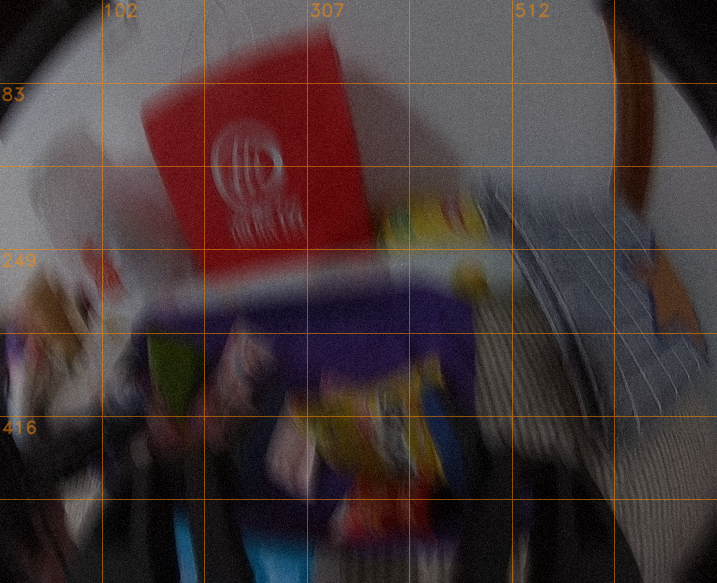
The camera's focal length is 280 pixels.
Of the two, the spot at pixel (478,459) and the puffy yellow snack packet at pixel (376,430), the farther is the puffy yellow snack packet at pixel (376,430).
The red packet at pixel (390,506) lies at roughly 101 mm from the camera.
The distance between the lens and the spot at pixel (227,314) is 268 mm.
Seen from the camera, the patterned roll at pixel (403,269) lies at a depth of 251 mm.
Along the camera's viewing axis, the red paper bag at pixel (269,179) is 244 mm out.
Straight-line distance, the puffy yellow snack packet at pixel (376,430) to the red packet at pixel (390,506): 38 mm.
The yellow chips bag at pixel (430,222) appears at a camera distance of 306 mm.
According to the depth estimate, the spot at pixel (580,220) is 242 mm from the camera.
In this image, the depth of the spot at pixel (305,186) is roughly 248 mm.
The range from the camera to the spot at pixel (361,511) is 106 mm.
